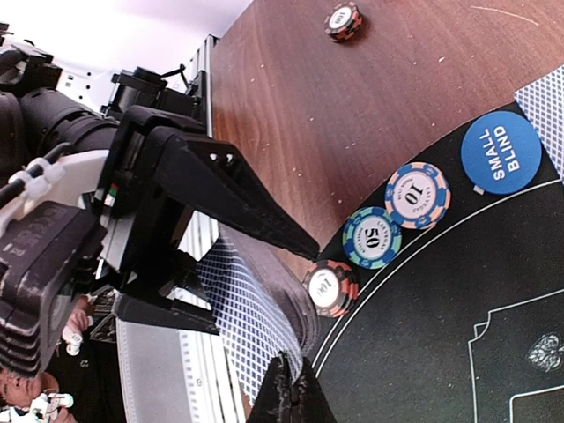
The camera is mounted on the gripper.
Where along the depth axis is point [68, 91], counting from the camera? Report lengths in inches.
That's 12.2 in.
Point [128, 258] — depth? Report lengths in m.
It's 0.128 m away.
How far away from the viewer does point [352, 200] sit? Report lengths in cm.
It's about 21.4 cm away.
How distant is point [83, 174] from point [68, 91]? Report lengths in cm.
About 33.2 cm.
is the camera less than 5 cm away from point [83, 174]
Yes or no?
No.
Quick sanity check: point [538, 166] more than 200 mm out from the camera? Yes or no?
No.
